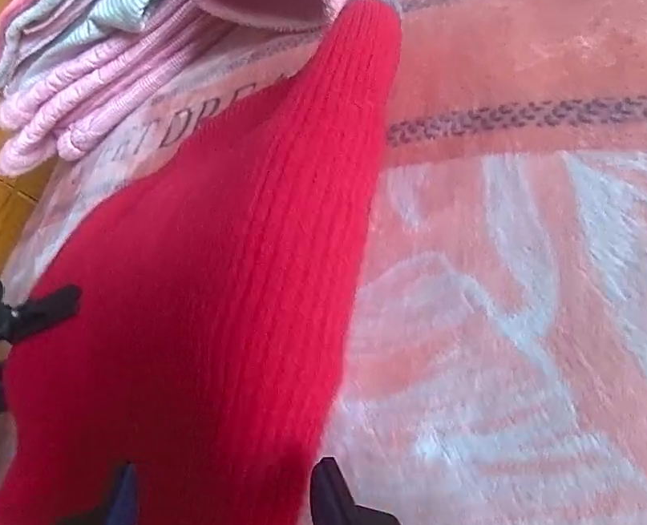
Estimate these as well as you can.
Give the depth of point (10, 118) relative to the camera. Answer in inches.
19.2 inches

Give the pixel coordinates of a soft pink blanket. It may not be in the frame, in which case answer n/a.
(582, 296)

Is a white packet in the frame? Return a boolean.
false

